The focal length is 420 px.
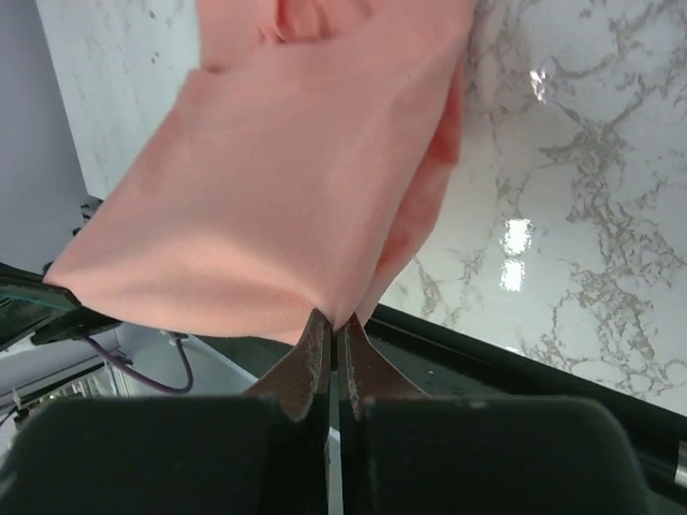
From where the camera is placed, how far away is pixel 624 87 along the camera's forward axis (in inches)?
6.55

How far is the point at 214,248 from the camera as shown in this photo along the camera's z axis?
19.1 cm

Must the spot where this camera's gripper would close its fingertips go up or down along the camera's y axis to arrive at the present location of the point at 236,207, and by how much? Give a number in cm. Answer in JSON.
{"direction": "up", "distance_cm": 4.6}

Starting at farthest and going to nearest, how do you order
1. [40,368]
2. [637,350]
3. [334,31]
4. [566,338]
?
[40,368]
[334,31]
[566,338]
[637,350]

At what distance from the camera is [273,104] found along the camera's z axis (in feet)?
0.88

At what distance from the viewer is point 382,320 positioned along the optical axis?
30.6 cm

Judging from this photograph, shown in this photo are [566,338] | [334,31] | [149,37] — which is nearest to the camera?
[566,338]

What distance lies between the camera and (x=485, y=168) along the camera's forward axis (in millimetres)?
216

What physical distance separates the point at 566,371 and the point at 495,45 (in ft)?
0.55

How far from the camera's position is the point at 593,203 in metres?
0.19

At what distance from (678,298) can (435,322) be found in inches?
5.03

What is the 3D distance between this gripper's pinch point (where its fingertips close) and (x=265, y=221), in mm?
62

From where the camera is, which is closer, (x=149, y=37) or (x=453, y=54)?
(x=453, y=54)

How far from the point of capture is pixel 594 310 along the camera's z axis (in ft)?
0.66

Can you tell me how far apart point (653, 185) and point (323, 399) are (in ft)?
0.56

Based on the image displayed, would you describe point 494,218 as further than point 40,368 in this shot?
No

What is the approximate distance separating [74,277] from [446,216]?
225 mm

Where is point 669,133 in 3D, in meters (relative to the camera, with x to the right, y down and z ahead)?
(0.127, -0.048, 0.161)

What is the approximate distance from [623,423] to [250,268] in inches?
7.87

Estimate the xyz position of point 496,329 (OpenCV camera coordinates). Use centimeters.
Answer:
(8.9, 4.1, 24.1)

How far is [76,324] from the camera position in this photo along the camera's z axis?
43.6cm

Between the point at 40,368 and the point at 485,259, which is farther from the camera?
the point at 40,368

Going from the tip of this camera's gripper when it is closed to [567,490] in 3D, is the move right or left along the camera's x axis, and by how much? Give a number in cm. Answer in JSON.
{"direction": "right", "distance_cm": 1.8}

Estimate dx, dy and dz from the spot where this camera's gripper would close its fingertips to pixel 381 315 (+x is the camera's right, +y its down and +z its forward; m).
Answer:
(0.031, 0.021, 0.157)

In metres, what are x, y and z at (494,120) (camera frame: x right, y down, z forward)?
(0.075, -0.068, 0.205)

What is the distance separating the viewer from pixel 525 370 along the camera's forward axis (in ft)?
0.78

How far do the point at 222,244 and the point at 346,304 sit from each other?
0.08 meters
